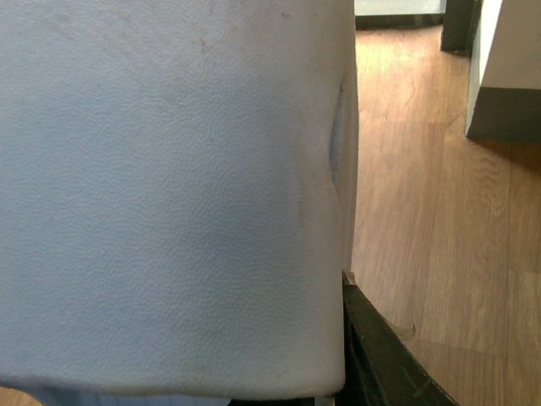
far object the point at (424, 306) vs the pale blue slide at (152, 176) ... point at (424, 306)
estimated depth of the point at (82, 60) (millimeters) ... 61
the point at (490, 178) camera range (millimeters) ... 609
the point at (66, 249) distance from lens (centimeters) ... 6.2
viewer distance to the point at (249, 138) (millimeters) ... 61
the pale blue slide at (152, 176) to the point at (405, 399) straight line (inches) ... 2.0
